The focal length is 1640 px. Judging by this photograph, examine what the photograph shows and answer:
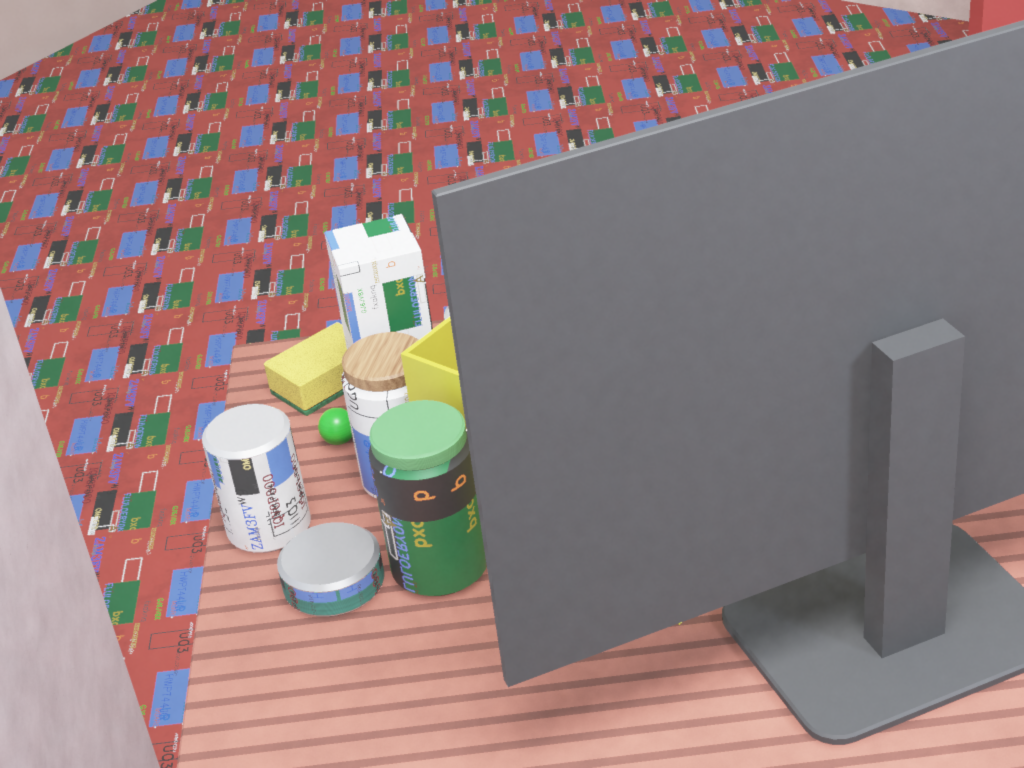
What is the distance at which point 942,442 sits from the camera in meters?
1.125

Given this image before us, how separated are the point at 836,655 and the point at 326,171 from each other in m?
2.667

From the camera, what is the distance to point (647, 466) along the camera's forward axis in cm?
106.7

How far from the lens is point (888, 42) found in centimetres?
397.0

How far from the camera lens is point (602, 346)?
1.001 meters

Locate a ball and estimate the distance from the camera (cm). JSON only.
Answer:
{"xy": [335, 426], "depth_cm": 150.3}

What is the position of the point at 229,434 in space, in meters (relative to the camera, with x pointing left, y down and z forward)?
(0.235, 0.042, 1.367)

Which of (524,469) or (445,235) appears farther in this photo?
(524,469)

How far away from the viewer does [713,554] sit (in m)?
1.133

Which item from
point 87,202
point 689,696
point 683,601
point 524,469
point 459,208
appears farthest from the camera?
point 87,202

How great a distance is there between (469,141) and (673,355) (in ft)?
9.191

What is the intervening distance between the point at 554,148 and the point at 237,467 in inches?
96.18

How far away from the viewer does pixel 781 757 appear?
1.167 metres

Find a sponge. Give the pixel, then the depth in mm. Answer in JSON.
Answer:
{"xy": [309, 371], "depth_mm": 1562}

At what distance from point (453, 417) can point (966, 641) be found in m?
0.425

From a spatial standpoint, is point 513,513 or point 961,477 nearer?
point 513,513

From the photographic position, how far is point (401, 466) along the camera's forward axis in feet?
4.145

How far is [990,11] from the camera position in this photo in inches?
106.48

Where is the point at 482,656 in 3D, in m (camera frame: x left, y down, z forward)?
(0.023, 0.213, 1.280)
